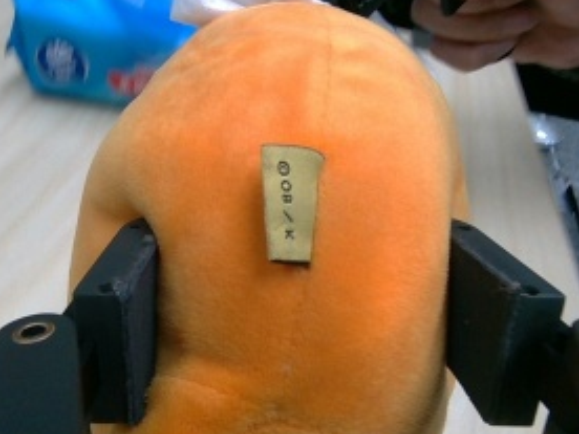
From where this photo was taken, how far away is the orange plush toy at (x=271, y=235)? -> About 2.9 in.
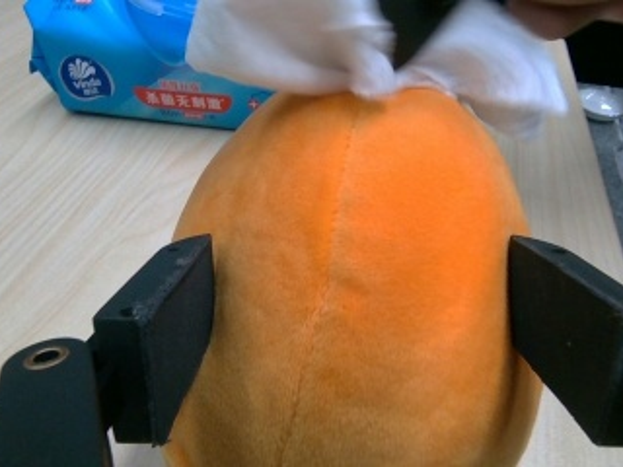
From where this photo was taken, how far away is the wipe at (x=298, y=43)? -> About 3.9 in.
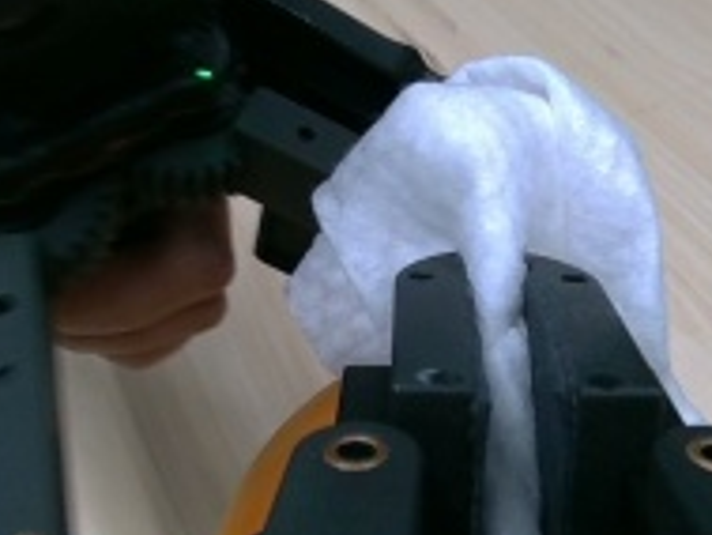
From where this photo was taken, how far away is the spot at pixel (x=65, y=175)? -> About 4.8 in.
